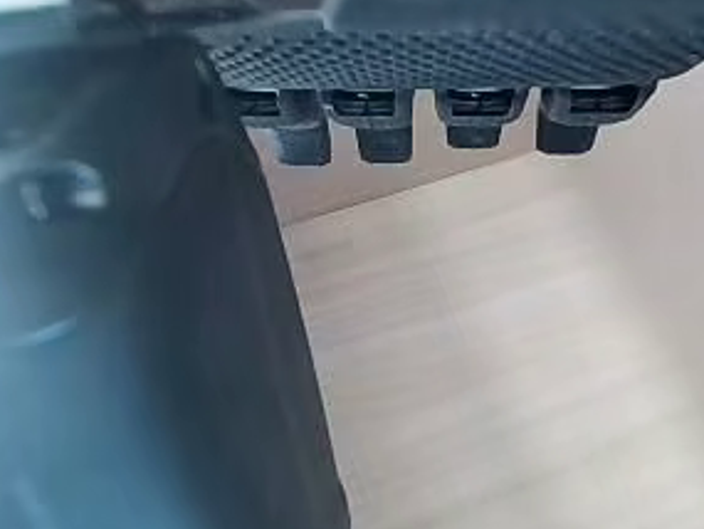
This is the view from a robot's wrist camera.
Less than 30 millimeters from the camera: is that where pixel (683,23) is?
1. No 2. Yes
1

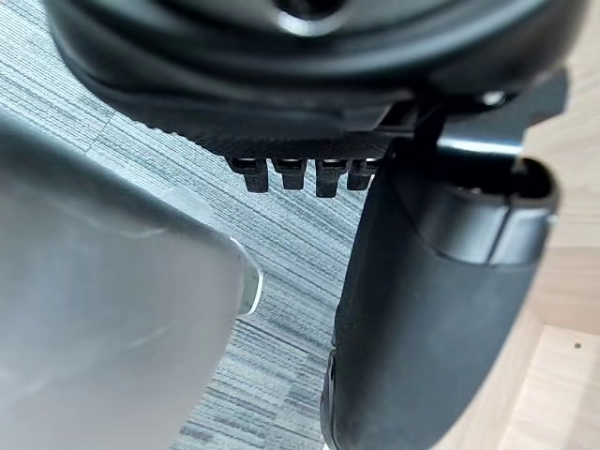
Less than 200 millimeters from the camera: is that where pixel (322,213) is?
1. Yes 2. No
2

